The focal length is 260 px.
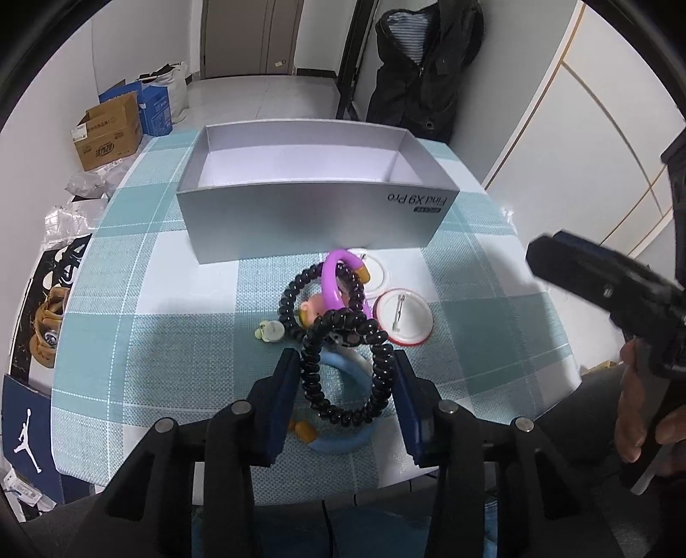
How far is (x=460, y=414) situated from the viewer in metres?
0.071

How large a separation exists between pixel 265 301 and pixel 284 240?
0.042 m

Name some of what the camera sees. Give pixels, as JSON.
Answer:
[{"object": "purple ring", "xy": [332, 279]}, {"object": "small pink charm", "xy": [311, 311]}]

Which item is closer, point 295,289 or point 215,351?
point 215,351

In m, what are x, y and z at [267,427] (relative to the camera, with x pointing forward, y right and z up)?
(0.068, -0.022, -0.040)

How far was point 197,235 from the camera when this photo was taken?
14.3 centimetres

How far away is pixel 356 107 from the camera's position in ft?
3.803

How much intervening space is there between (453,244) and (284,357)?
7.32 inches

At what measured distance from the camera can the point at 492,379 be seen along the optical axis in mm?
159

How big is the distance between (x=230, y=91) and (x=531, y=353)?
2119 millimetres

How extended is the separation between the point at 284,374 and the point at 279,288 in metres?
0.082

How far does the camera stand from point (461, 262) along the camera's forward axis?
21.4cm

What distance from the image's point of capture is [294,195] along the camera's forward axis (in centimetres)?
14.0

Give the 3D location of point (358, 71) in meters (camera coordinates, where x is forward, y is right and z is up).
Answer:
(1.059, 0.085, 1.198)

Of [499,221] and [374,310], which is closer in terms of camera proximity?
[374,310]

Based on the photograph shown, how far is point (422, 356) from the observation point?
16.0 centimetres

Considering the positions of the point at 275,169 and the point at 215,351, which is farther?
the point at 275,169

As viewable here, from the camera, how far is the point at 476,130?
1.348 ft
